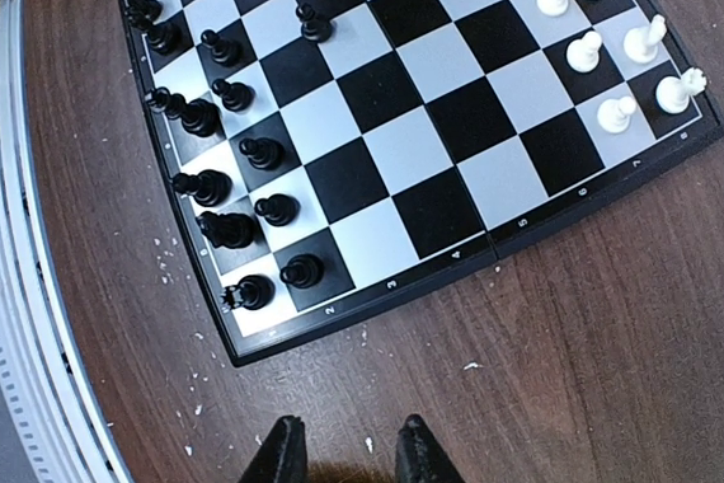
Teleop check: in the wrist view, should I jog up or down to line up with the board located at (445, 142), and how far in centimeters?
4 centimeters up

Horizontal alignment with the board located at (445, 142) requires moving which way, left or right?
Right

How far is the black pawn located at (278, 209) in front of your fingers, counting only the gripper's forward direction in centimeters?
About 12 centimeters

Which side of the fingers is the black pawn located at (278, 209) on, and how far over in centimeters?
3 centimeters to the left

